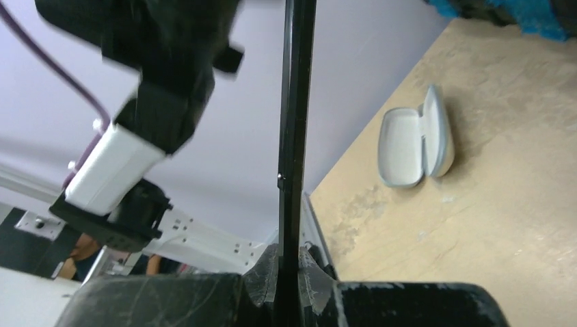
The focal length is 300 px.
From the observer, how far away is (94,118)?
646mm

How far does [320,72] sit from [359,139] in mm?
190

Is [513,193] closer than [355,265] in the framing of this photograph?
Yes

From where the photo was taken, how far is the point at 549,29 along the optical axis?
1.120 ft

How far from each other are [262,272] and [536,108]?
18.77 inches

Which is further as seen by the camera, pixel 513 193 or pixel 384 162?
pixel 384 162

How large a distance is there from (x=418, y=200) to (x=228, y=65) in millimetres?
403

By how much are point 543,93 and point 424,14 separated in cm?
32.9

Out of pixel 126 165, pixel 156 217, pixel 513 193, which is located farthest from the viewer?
pixel 156 217

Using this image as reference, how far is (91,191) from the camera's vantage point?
0.342 m

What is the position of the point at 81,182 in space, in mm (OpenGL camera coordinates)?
(-232, -22, -333)

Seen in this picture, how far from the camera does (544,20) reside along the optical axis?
0.337 m

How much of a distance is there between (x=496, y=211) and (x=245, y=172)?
1.807 ft

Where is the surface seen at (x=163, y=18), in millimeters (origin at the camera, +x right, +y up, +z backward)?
(-75, 87, -179)

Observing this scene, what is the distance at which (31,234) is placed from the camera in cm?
99.2

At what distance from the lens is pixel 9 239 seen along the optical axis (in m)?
0.972

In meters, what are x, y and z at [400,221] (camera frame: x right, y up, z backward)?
(0.196, -0.101, -0.510)

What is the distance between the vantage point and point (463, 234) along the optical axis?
40.5cm

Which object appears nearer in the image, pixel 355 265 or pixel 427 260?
pixel 427 260

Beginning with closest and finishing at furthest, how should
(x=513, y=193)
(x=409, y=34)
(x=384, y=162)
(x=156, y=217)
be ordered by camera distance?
(x=513, y=193)
(x=156, y=217)
(x=384, y=162)
(x=409, y=34)

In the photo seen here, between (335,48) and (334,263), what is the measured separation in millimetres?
457

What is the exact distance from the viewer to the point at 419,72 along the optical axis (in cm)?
65.4

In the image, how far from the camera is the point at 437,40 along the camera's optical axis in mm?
650
